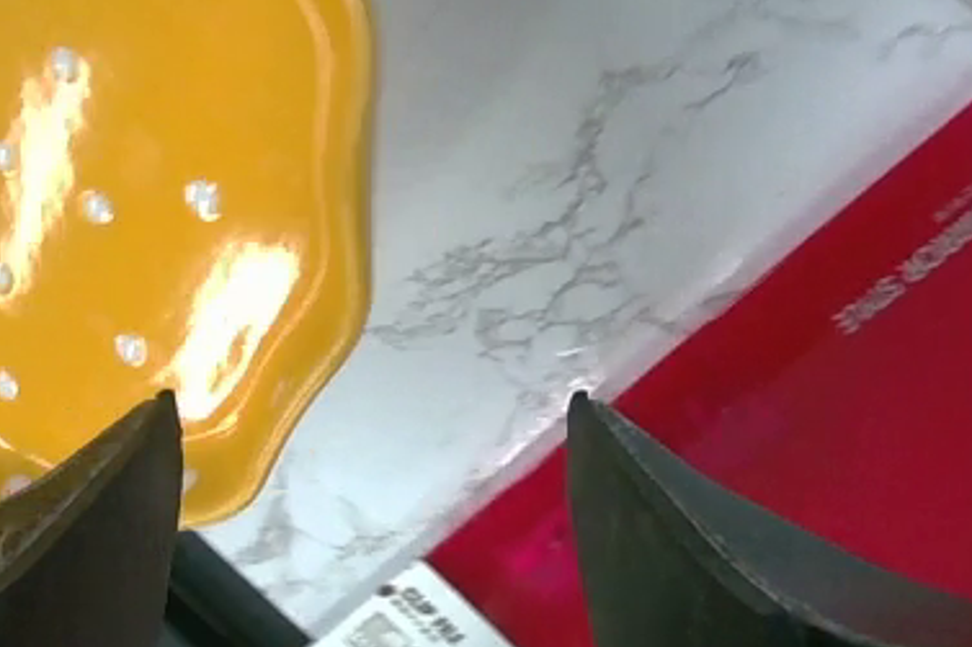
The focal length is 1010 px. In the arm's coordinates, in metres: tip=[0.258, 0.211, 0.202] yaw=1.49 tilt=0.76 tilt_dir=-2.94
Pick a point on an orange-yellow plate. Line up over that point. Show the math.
Orange-yellow plate: at (6, 52)
Going straight down, the gripper lands at: (530, 266)
Error right in the picture ≈ -0.093 m
Error up in the picture ≈ 0.061 m
Picture right, in the arm's axes = (cos(yaw), sin(yaw)) = (cos(1.49), sin(1.49)) = (0.081, 0.997)
Picture up, in the arm's axes = (-sin(yaw), cos(yaw)) = (-0.997, 0.081)
Move = error right × picture right + error up × picture up = -0.093 × (0.081, 0.997) + 0.061 × (-0.997, 0.081) = (-0.068, -0.088) m
New position = tip + move = (0.258, 0.211) + (-0.068, -0.088) = (0.190, 0.123) m
Distance to move = √((-0.068)² + (-0.088)²) = 0.111 m
Lined up before moving (within 0.02 m)? 0.111 ≥ 0.02, so no
